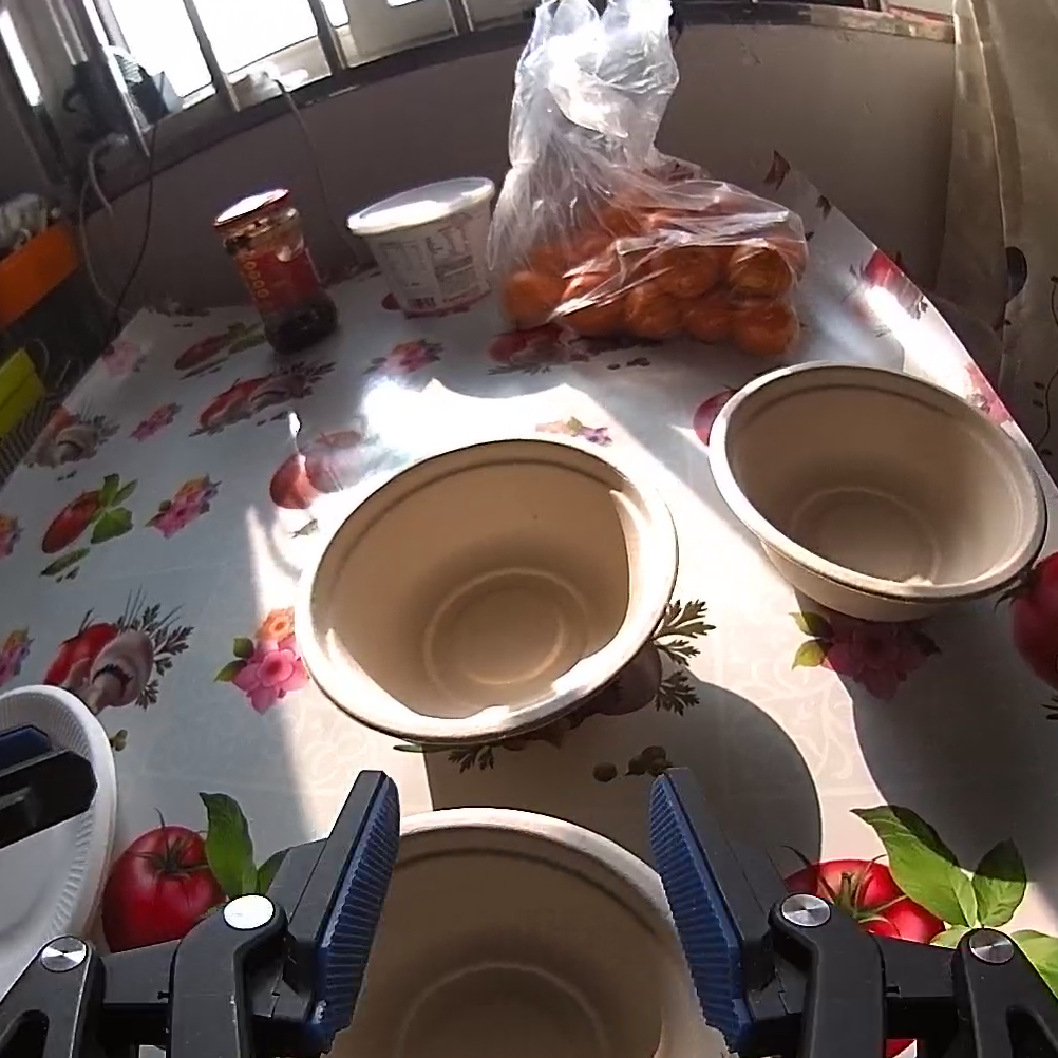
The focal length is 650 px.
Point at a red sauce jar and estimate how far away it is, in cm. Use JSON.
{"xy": [259, 227], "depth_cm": 41.4}
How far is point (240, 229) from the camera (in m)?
0.412
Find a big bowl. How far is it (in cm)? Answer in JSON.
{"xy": [892, 504], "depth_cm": 24.8}
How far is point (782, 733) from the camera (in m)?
0.208
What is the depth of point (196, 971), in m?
0.062
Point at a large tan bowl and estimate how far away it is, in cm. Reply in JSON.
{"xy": [494, 584], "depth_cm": 26.9}
